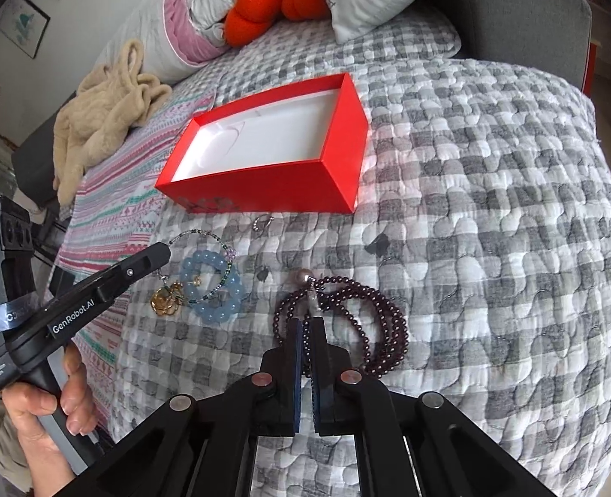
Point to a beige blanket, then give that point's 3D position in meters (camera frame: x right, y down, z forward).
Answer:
[103,111], at (-0.777, -0.539, 0.686)

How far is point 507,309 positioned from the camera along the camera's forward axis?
0.111m

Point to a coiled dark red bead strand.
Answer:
[356,312]

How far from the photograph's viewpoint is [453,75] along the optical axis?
19.2cm

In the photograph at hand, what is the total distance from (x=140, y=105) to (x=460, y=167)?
2.563 ft

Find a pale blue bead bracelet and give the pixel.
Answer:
(214, 286)

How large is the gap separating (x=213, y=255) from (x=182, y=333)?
0.241ft

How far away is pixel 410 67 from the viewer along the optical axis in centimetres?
22.2

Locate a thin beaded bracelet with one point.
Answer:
(211, 243)

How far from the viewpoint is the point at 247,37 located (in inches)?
21.10

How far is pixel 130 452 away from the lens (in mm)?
39

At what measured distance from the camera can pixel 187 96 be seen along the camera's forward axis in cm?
57.7

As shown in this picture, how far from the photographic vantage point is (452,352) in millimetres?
116

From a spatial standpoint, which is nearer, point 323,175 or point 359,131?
point 323,175

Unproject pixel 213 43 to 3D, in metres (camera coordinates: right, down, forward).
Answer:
(-0.283, -0.642, 0.598)

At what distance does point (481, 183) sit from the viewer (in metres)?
0.146

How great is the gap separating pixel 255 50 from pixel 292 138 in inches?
19.27

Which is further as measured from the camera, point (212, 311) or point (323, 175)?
point (212, 311)

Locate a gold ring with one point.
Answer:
[166, 301]

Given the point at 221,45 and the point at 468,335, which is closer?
the point at 468,335

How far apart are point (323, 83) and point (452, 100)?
4.60 inches

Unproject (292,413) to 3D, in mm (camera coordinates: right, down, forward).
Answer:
(-4, 46, 63)

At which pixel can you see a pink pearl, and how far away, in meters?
[305, 275], 0.176 meters
